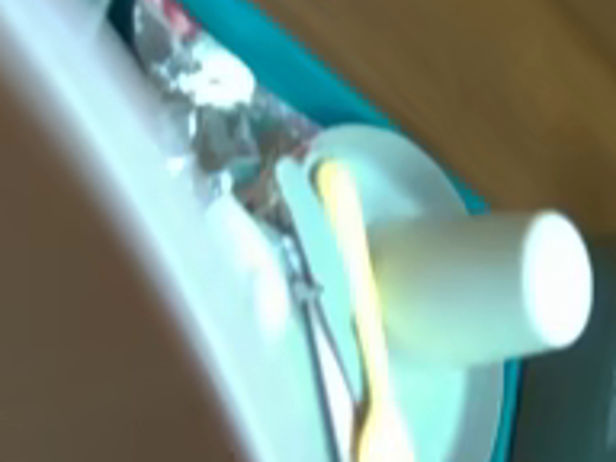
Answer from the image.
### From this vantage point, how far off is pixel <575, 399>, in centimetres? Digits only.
54.3

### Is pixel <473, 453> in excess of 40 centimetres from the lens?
yes

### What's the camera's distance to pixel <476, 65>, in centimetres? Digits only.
57.8

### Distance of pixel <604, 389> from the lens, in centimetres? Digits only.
53.5

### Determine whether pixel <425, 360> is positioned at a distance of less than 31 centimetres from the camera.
no

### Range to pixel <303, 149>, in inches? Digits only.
16.6

